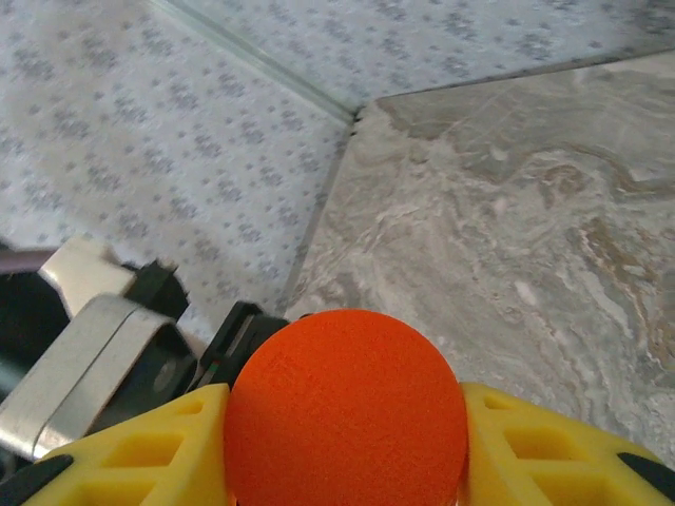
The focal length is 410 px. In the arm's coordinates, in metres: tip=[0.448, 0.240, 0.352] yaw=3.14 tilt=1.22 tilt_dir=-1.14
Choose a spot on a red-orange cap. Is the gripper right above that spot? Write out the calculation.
Red-orange cap: pixel (347, 412)
Where the gripper would land: (343, 409)
Gap right in the image: about 0.013 m
Gap up in the image: about -0.004 m
Image right, in the arm's axes = (cos(yaw), sin(yaw)) = (cos(3.14), sin(3.14)) = (-1.000, 0.002)
Image up, in the arm's axes = (-sin(yaw), cos(yaw)) = (-0.002, -1.000)
Move = gap right * image right + gap up * image up = 0.013 * (-1.000, 0.002) + (-0.004) * (-0.002, -1.000) = (-0.013, 0.004) m
Goal = tip + move = (0.448, 0.240) + (-0.013, 0.004) = (0.435, 0.244) m
Distance to move = sqrt((-0.013)^2 + 0.004^2) = 0.014 m
Lined up (within 0.02 m)? 0.014 < 0.02, so yes
